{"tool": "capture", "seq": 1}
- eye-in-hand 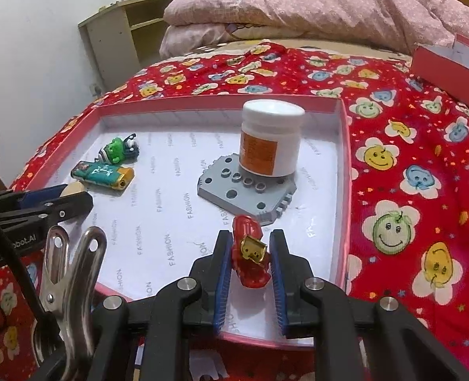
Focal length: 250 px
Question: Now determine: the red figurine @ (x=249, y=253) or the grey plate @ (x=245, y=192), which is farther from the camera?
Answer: the grey plate

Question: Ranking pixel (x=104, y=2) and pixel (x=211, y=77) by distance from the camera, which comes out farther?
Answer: pixel (x=104, y=2)

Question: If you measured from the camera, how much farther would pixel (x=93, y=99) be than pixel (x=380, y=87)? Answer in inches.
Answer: 40.9 inches

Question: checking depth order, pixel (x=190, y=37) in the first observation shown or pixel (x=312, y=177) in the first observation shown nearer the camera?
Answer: pixel (x=312, y=177) in the first observation shown

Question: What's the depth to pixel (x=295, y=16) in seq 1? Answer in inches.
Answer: 19.8 inches

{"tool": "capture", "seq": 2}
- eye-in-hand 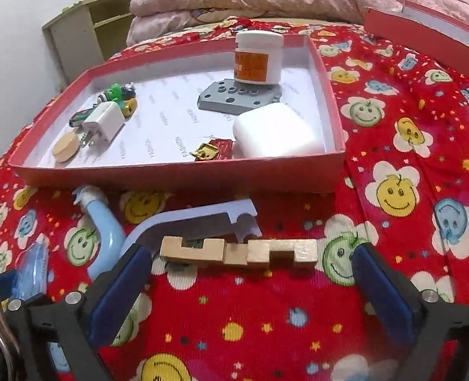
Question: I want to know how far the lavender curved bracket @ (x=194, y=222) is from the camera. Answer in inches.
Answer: 4.7 inches

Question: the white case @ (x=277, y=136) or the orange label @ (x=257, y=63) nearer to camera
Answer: the white case

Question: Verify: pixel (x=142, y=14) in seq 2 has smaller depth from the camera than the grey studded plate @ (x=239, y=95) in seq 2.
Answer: no

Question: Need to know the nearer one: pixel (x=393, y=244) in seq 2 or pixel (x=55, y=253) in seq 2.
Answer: pixel (x=393, y=244) in seq 2

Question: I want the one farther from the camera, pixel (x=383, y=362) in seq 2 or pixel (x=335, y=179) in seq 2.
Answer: pixel (x=335, y=179) in seq 2

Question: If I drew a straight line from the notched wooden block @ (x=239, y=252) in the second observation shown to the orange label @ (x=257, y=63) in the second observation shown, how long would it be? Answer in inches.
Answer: 5.5 inches

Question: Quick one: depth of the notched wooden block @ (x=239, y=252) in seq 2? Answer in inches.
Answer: 4.5 inches

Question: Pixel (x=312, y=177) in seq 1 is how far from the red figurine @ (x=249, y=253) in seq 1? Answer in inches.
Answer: 3.3 inches

